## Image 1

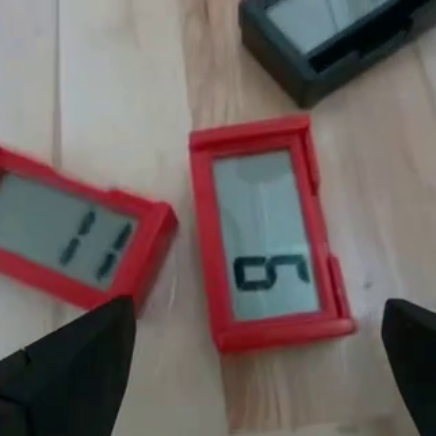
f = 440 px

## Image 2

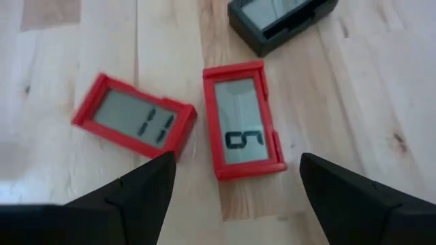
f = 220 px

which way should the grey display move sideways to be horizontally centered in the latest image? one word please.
Right

